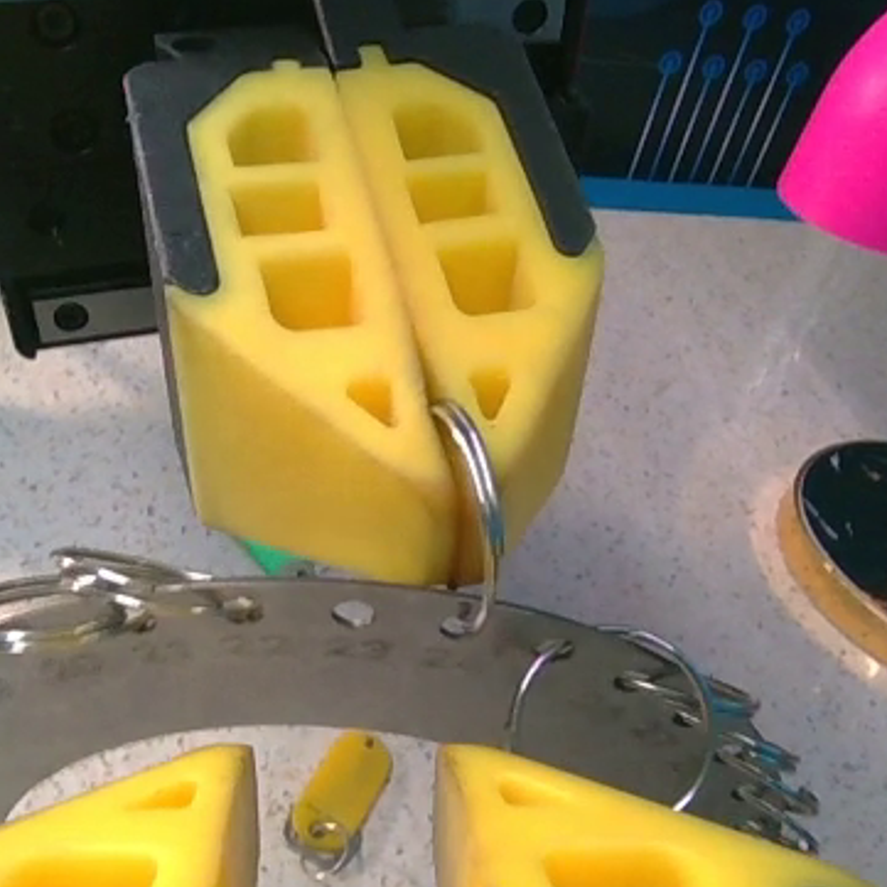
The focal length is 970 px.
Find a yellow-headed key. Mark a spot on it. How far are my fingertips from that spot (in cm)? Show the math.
Where the fingertips would meet: pixel (347, 794), depth ≈ 9.3 cm
Yellow-headed key: pixel (342, 782), depth ≈ 33.1 cm
Forward = object depth - fingertip depth = 33.1 - 9.3 = 23.8 cm
Right of the fingertips ≈ 0.2 cm
Down from the fingertips ≈ 8.4 cm
Distance = √(forward² + right² + down²) = √(23.8² + 0.2² + 8.4²) = 25.2 cm
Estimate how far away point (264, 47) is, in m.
0.129
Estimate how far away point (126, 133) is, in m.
0.142
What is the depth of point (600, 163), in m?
0.782
